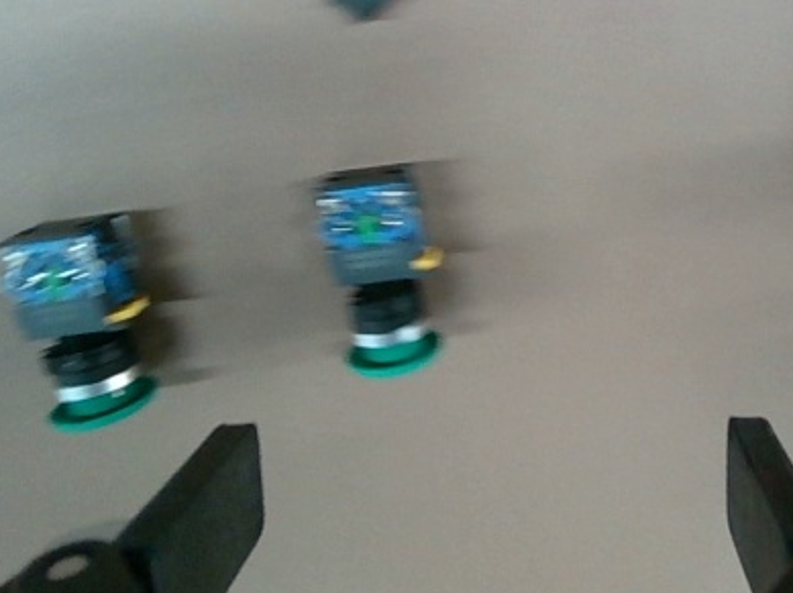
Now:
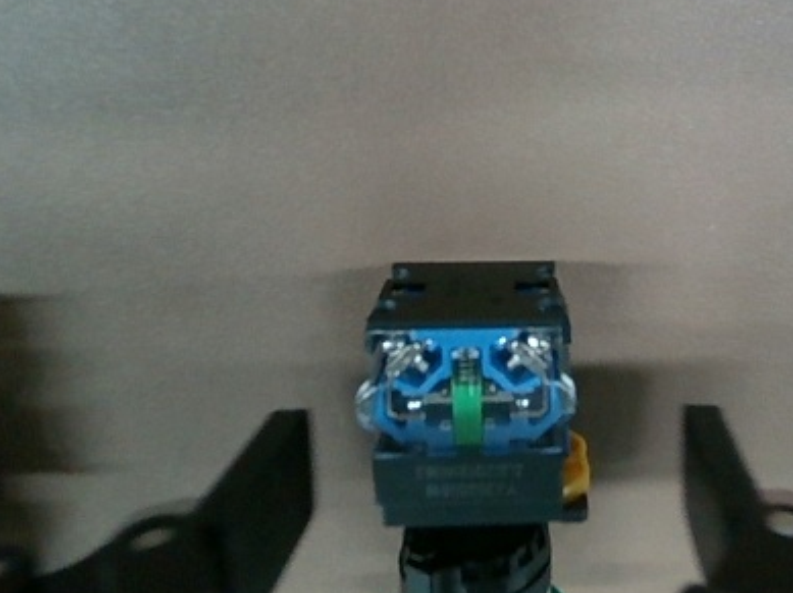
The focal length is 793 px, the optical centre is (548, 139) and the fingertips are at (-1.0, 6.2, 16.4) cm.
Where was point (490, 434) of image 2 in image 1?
[380, 237]
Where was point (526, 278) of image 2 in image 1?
[390, 169]
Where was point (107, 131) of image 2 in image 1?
[182, 121]
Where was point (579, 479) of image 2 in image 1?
[435, 260]
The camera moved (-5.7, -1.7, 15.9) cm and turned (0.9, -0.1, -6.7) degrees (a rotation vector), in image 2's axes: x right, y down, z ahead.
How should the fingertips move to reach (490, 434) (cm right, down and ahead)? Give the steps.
In image 1: (380, 237)
Lens distortion: small
Corrected for the turn = (380, 237) rotated by (-0.9, 0.1, 6.7) degrees = (370, 229)
Shift in y = 229 - 434 = -205 px
Pixels from centre = 229 - 139 = 90 px
Depth = (focal length * move down - pixels from centre * move ahead) / shift = (793 * (-1.7) - 90 * 15.9) / (-205) = (-1348.1 - 1431) / (-205) = -2779.1 / (-205) = 13.6 cm
Right of the camera = (x - centre x) * depth / focal length = (490 - 548) * 13.6 / 793 = -1.0 cm
Down from the camera = (y - centre y) * depth / focal length = (434 - 139) * 13.6 / 793 = 5.1 cm
Offset = (right, down, depth) - fingertips = (-1.0, 5.1, 13.6) - (-1.0, 6.2, 16.4) = (0.0, -1.1, -2.8) cm
If I closed now, would that point be between the fingertips? maybe
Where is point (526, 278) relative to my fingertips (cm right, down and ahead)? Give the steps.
In image 1: (390, 169)
Lens distortion: small
Corrected for the turn = (390, 169) rotated by (-0.9, 0.1, 6.7) degrees = (388, 163)
Shift in x = 388 - 526 = -138 px
Pixels from centre = 388 - 548 = -160 px
Depth = (focal length * move right - pixels from centre * move ahead) / shift = (793 * (-5.7) - (-160) * 15.9) / (-138) = (-4520.1 - (-2544)) / (-138) = -1976.1 / (-138) = 14.3 cm
Right of the camera = (x - centre x) * depth / focal length = (526 - 548) * 14.3 / 793 = -0.4 cm
Down from the camera = (y - centre y) * depth / focal length = (278 - 139) * 14.3 / 793 = 2.5 cm
Offset = (right, down, depth) - fingertips = (-0.4, 2.5, 14.3) - (-1.0, 6.2, 16.4) = (0.6, -3.7, -2.1) cm
If I closed now, would that point be between the fingertips? no
